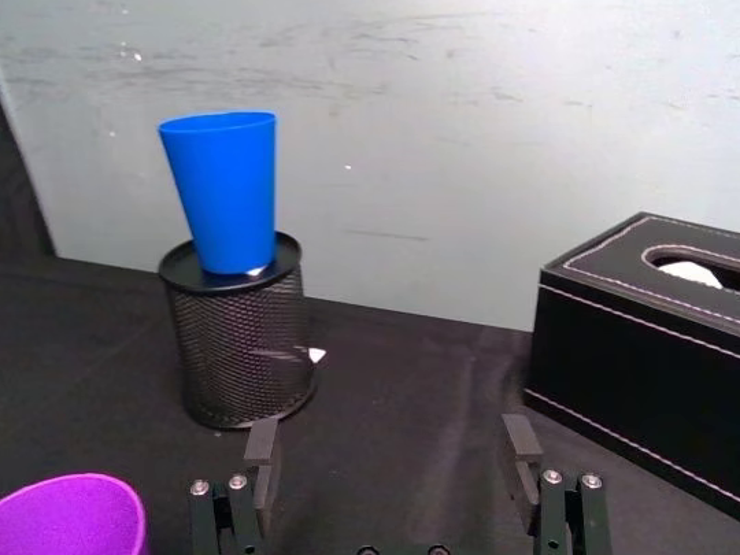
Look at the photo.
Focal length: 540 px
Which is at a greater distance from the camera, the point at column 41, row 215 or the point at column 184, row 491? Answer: the point at column 41, row 215
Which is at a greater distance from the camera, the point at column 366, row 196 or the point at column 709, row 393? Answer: the point at column 366, row 196
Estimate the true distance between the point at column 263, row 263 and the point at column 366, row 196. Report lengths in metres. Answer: 0.424 meters
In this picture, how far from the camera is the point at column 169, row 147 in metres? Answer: 0.270 meters
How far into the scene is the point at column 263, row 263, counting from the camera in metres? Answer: 0.309 meters
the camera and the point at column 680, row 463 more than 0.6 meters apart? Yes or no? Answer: no
